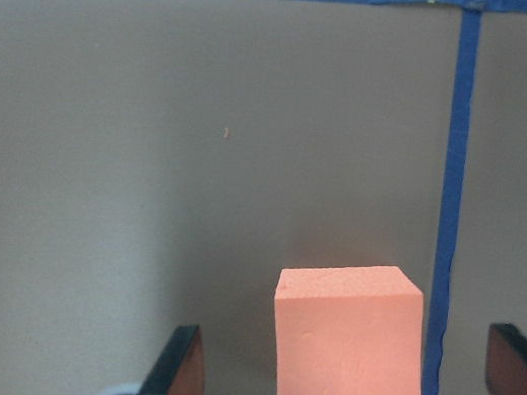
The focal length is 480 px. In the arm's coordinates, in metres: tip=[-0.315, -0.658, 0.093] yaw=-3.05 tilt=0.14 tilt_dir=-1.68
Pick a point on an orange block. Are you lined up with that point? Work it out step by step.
Orange block: at (348, 322)
Going straight down, the gripper lands at: (337, 317)
Gap right in the picture ≈ 0.004 m
Gap up in the picture ≈ -0.002 m
Picture right, in the arm's axes = (cos(yaw), sin(yaw)) = (cos(-3.05), sin(-3.05)) = (-0.996, -0.091)
Picture up, in the arm's axes = (-sin(yaw), cos(yaw)) = (0.091, -0.996)
Move = gap right × picture right + gap up × picture up = 0.004 × (-0.996, -0.091) + (-0.002) × (0.091, -0.996) = (-0.004, 0.002) m
New position = tip + move = (-0.315, -0.658) + (-0.004, 0.002) = (-0.319, -0.656) m
Distance to move = √((-0.004)² + 0.002²) = 0.004 m
Lined up (within 0.02 m)? 0.004 < 0.02, so yes
